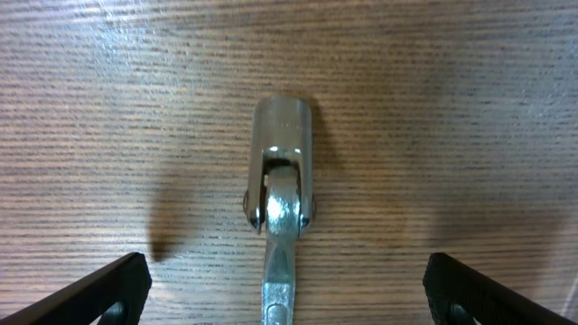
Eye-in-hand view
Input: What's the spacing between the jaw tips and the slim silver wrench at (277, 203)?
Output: Around 3.8 cm.
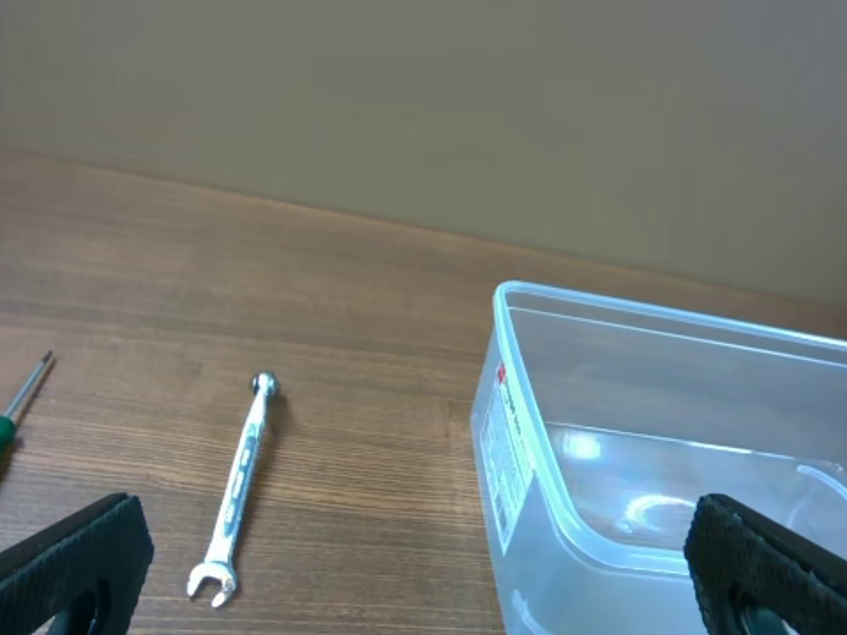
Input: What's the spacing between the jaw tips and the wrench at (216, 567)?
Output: Around 19.1 cm.
